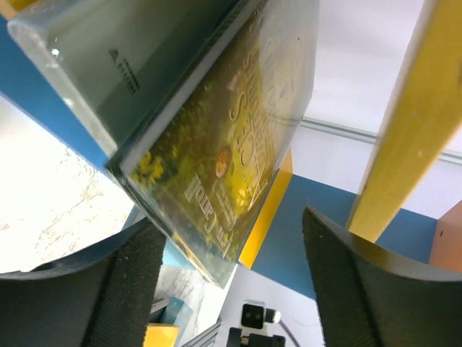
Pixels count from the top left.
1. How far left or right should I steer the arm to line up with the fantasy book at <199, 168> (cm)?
Best guess: 1.4 centimetres left.
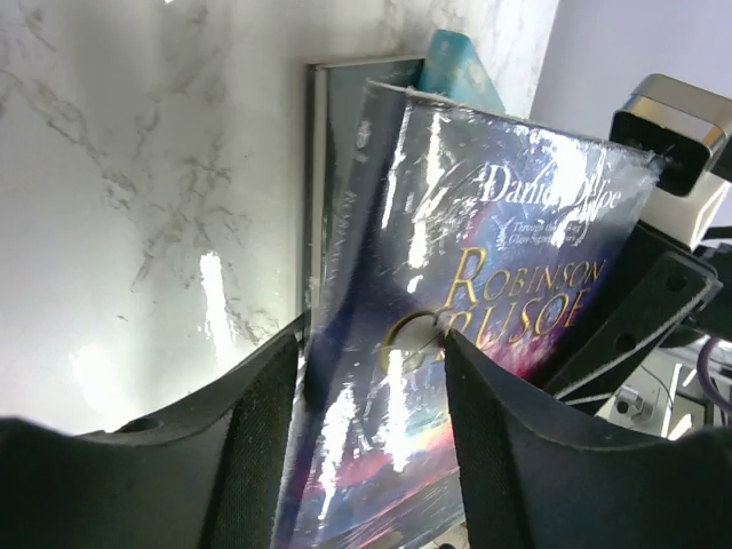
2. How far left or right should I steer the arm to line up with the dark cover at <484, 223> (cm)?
Best guess: 3.5 centimetres right.
